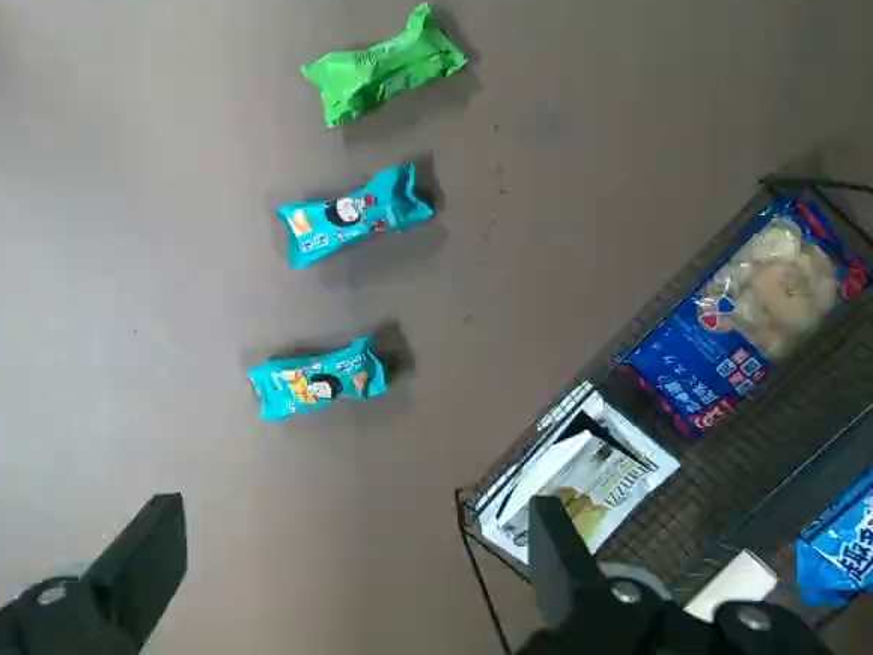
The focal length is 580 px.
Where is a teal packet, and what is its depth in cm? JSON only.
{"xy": [322, 226], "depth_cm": 49.2}
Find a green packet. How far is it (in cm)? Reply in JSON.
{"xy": [355, 82], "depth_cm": 47.5}
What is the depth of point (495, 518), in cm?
49.7
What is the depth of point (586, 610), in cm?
9.2
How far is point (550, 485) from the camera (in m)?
0.48
